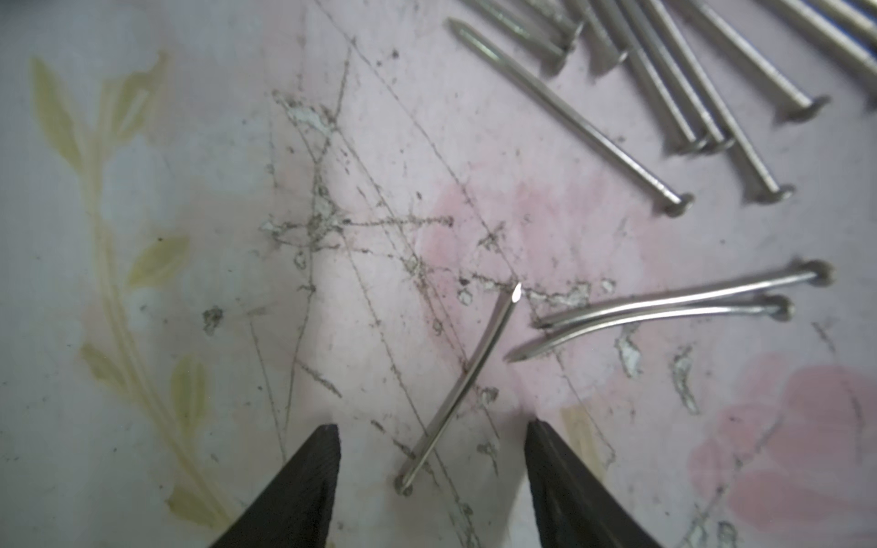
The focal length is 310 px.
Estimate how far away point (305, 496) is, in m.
0.073
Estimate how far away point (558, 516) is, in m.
0.079
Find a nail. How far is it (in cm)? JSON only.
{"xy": [677, 204], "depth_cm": 8.1}
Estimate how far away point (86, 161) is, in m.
0.092
